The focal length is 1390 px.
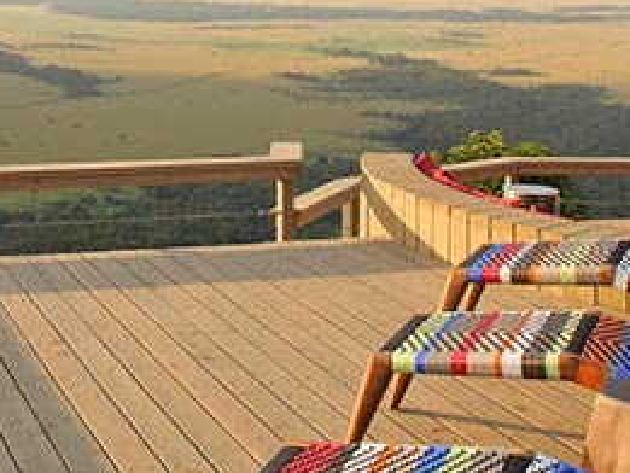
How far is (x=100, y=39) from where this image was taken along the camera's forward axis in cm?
7567

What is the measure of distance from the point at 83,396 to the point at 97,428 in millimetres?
308

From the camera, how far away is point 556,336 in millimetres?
3563

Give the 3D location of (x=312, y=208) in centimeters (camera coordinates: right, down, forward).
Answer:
(-2, -14, 684)

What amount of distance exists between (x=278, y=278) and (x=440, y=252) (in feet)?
2.44

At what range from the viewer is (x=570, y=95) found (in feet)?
165

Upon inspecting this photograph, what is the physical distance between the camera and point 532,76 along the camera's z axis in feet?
176

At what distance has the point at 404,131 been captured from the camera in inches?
1623

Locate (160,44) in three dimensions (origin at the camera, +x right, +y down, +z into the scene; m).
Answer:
(-8.31, -10.22, 73.83)

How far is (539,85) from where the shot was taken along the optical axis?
170ft

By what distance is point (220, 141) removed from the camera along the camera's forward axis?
2028 inches

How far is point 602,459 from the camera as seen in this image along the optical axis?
291 cm

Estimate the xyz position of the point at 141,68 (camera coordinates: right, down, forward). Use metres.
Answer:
(-8.33, -7.98, 65.81)

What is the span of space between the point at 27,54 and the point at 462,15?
77.0ft

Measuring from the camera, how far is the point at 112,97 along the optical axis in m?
60.6

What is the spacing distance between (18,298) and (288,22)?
7520cm
